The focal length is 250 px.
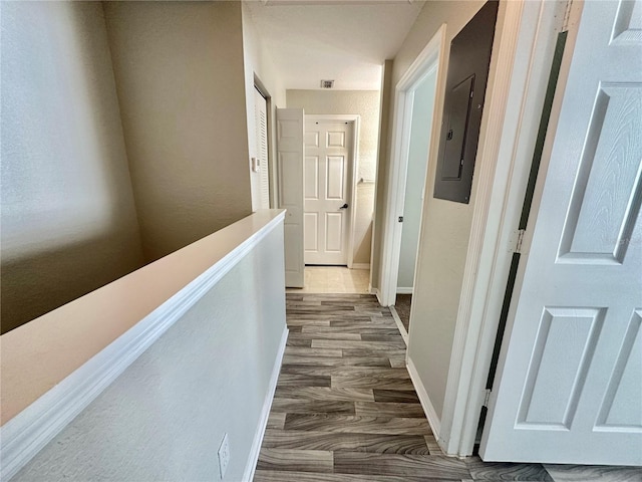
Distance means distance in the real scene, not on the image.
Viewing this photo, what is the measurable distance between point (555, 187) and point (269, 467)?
162 cm

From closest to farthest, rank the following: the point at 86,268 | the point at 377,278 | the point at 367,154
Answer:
the point at 86,268, the point at 377,278, the point at 367,154

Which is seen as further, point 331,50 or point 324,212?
point 324,212

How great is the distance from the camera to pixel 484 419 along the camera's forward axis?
122 centimetres

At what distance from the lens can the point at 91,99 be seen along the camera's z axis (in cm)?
145

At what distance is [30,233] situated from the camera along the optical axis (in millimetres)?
1120

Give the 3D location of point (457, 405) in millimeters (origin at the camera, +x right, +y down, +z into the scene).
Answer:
(618, 740, 1124)

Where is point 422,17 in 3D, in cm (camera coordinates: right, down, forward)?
(66, -145, 162)

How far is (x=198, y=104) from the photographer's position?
1656mm

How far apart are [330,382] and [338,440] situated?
1.21ft

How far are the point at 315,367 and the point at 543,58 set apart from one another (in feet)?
6.24

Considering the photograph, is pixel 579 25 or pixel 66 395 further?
pixel 579 25

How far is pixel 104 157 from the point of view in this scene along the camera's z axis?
1.55 metres

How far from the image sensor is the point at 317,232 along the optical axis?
371 cm

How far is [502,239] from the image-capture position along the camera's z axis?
3.06 feet

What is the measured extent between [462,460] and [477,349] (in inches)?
23.3

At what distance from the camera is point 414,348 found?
164cm

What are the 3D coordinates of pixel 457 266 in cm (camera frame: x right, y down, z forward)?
(62, 12, 112)

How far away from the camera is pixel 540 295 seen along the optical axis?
3.08 ft

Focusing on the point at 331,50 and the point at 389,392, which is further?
the point at 331,50

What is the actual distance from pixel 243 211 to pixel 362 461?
159cm

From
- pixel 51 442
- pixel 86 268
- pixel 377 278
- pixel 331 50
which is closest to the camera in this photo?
pixel 51 442

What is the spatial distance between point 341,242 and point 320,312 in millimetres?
1463
